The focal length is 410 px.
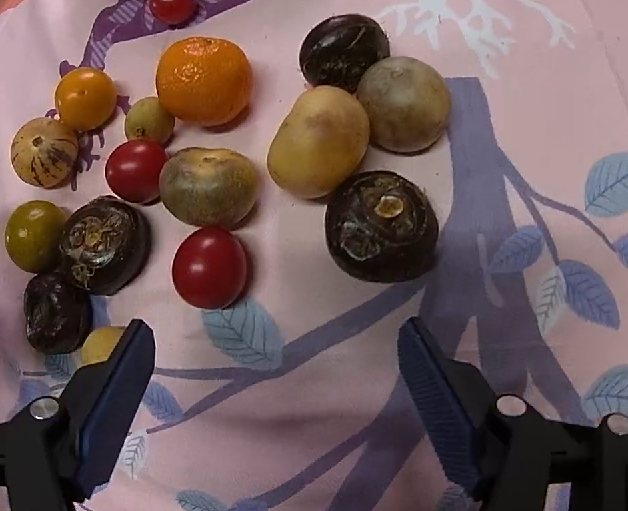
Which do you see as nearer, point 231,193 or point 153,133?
point 231,193

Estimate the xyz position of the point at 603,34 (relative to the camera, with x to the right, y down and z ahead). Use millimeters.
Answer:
(160, -112, 155)

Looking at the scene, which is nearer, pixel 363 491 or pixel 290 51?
pixel 363 491

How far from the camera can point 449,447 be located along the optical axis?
82 mm

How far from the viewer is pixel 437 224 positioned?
149 mm

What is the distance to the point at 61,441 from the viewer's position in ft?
0.212

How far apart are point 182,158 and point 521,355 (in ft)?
0.510

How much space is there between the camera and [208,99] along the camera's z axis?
0.168 metres

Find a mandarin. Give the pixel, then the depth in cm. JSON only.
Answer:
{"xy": [204, 78], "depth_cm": 16.3}

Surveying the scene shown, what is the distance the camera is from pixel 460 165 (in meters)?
0.165

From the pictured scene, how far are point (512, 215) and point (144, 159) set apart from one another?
16.2 cm

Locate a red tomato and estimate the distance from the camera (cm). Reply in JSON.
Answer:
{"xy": [210, 266], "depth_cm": 15.2}

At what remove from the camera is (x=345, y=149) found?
0.140m

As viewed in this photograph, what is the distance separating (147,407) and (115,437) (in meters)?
0.094

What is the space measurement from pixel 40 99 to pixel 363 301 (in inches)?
10.54

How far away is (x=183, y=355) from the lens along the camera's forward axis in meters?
0.168

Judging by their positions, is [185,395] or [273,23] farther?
[273,23]

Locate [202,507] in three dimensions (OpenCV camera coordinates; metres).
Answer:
(-0.045, 0.109, 0.147)

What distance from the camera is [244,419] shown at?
156mm
